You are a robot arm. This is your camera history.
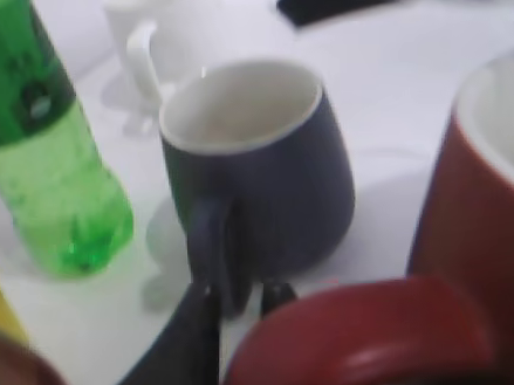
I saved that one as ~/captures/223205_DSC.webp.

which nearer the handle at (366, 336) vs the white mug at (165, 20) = handle
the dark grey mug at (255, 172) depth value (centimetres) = 23.8
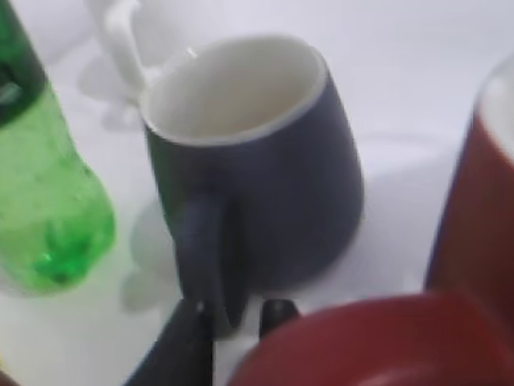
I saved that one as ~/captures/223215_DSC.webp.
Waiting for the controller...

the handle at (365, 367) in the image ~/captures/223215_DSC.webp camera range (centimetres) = 6.8
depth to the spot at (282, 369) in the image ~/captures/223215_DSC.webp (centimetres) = 7.1
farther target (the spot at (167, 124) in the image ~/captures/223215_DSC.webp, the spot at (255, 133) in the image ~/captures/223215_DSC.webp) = spot at (167, 124) in the image ~/captures/223215_DSC.webp
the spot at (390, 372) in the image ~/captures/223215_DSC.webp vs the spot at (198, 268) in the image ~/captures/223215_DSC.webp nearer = spot at (390, 372) in the image ~/captures/223215_DSC.webp
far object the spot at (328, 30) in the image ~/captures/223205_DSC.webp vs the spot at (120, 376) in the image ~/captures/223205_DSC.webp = spot at (328, 30) in the image ~/captures/223205_DSC.webp
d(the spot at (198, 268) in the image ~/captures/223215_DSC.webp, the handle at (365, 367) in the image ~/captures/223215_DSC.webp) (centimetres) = 15.8
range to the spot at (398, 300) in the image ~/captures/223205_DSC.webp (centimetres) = 7.3
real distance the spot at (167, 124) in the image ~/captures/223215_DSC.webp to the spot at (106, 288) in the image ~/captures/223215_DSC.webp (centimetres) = 9.1
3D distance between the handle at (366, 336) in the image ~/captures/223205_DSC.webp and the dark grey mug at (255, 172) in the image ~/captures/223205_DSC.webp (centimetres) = 17.3
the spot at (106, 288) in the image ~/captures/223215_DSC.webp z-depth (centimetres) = 30.9
